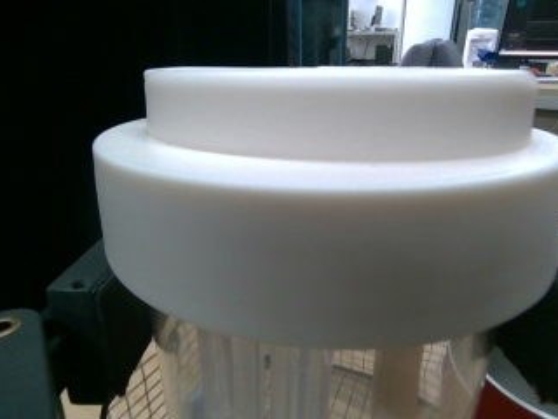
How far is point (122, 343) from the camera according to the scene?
2.96 inches

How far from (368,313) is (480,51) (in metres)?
1.967

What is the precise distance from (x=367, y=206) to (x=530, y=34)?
1.904 metres

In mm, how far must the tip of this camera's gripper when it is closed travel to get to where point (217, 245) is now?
67

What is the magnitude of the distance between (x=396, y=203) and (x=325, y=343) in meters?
0.021

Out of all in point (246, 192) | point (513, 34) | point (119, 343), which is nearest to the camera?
point (246, 192)

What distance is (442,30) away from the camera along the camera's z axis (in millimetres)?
3817

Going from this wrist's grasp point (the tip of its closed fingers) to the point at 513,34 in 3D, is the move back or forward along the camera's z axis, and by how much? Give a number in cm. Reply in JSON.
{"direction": "forward", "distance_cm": 141.4}

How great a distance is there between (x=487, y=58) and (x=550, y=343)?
1.897 metres

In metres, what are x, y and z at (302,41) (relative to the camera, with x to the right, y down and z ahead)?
(0.090, -0.647, 1.453)

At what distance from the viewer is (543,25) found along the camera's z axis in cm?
147.6

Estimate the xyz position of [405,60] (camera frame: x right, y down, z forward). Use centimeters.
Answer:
(106.8, -126.2, 318.5)

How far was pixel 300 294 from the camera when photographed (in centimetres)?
4.8

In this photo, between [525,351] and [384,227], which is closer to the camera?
[384,227]

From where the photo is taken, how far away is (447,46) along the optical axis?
3292 millimetres

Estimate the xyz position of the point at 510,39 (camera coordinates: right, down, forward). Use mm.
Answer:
(949, -699, 1538)

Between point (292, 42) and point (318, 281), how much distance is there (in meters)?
1.465

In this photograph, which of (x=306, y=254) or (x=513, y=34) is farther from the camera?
(x=513, y=34)

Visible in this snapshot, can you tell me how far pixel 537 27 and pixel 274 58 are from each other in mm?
1069

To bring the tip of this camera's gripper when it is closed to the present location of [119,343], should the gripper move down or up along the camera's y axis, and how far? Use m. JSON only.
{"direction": "down", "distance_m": 0.020}

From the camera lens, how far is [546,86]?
49.82 inches

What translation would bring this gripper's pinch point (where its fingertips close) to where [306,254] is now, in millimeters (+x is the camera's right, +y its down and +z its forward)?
(-6, -1, -66)

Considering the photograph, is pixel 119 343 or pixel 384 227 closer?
pixel 384 227

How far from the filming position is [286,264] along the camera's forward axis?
4.7 cm

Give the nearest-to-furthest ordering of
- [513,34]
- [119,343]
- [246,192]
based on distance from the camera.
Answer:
[246,192], [119,343], [513,34]

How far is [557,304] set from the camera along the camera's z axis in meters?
0.067

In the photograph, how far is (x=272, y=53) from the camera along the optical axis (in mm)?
1341
